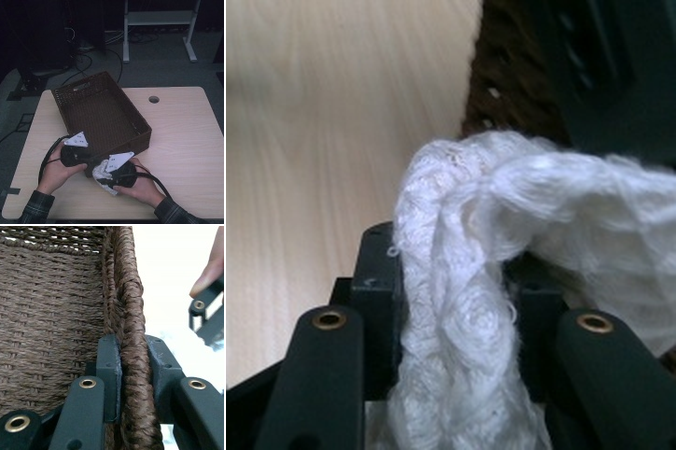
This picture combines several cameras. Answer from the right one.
In the real scene, the spot at [510, 72] and the white cloth at [526, 215] are separated by 54mm, point to point.
The range from the camera to the white cloth at [526, 215] is 76mm.
The camera is separated from the spot at [384, 333] by 75mm.
From where the picture was taken, the spot at [508, 201] is about 75mm away.
The spot at [510, 72] has a depth from the camera of 113mm.
Of the spot at [504, 366] and the spot at [228, 169], the one nearer the lens is the spot at [504, 366].
The spot at [328, 205] sits 184mm from the camera.
The segment joining the spot at [328, 205] and the spot at [611, 211] has a length of 140mm.
